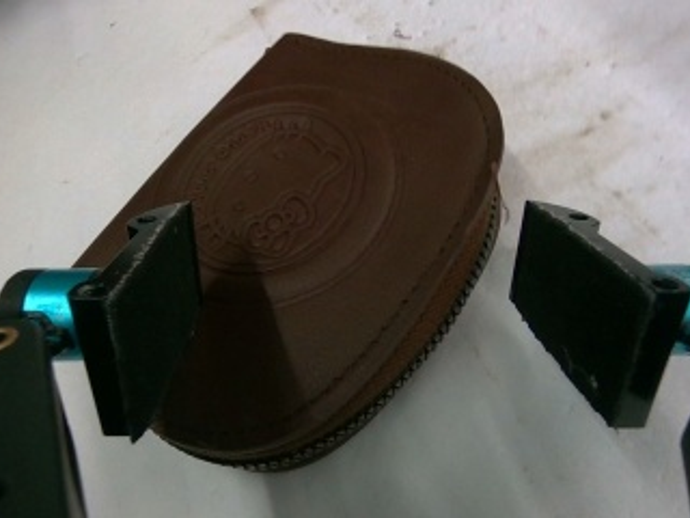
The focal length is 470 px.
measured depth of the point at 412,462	0.102m
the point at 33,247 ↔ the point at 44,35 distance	0.138m
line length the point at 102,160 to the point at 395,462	0.152m
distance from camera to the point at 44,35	0.232m
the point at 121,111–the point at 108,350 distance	0.151m
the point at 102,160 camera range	0.175m
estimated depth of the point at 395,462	0.103m
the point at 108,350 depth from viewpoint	0.067m
